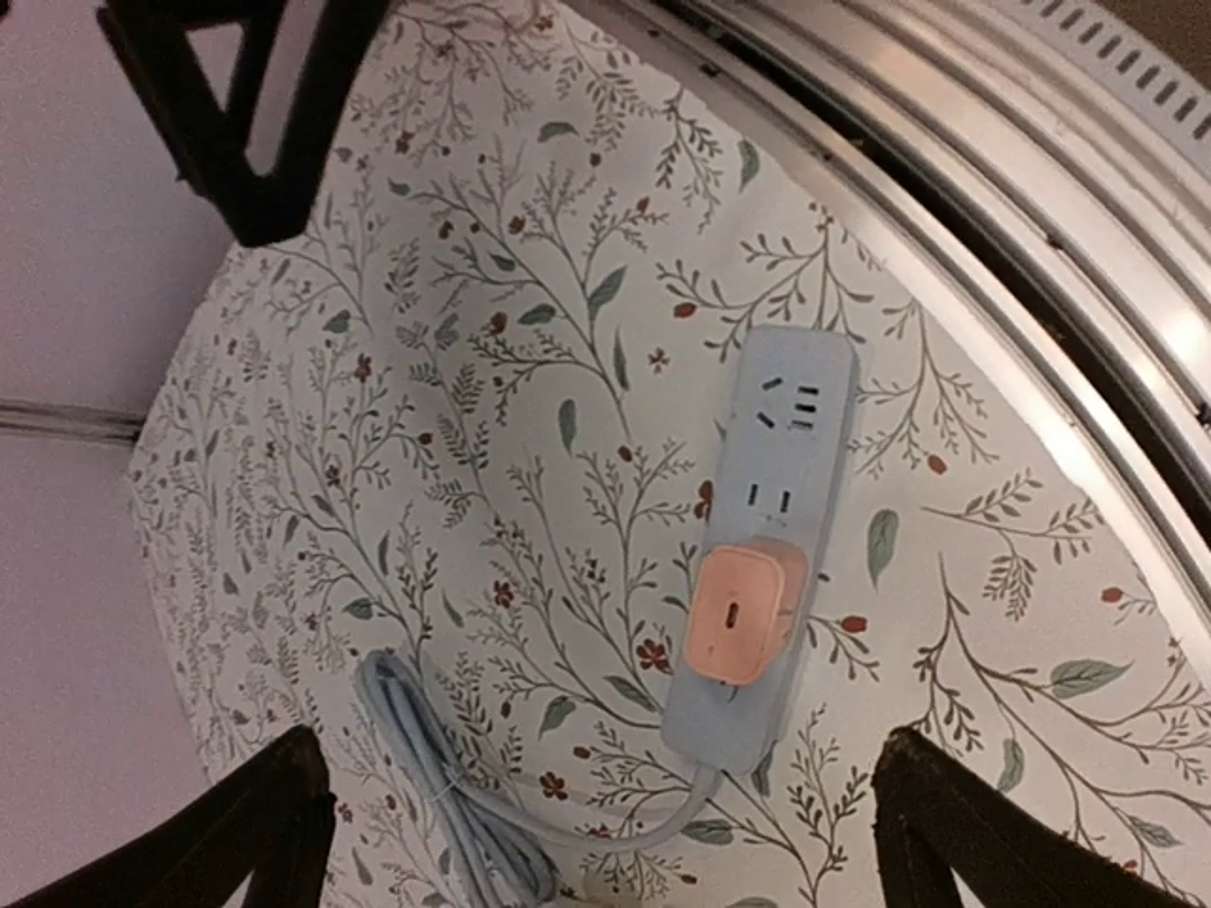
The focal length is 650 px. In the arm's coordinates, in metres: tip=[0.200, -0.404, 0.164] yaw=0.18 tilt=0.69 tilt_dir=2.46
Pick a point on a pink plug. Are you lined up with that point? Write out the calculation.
Pink plug: pixel (750, 585)
Spot straight below the gripper: (765, 640)
Gap right in the image ≈ -0.005 m
Gap up in the image ≈ 0.017 m
Image right, in the arm's axes = (cos(yaw), sin(yaw)) = (cos(0.18), sin(0.18)) = (0.984, 0.179)
Image up, in the arm's axes = (-sin(yaw), cos(yaw)) = (-0.179, 0.984)
Move = gap right × image right + gap up × image up = -0.005 × (0.984, 0.179) + 0.017 × (-0.179, 0.984) = (-0.008, 0.016) m
New position = tip + move = (0.200, -0.404) + (-0.008, 0.016) = (0.192, -0.388) m
Length of the move = √((-0.008)² + 0.016²) = 0.018 m
Lined up (within 0.02 m)? 0.018 < 0.02, so yes
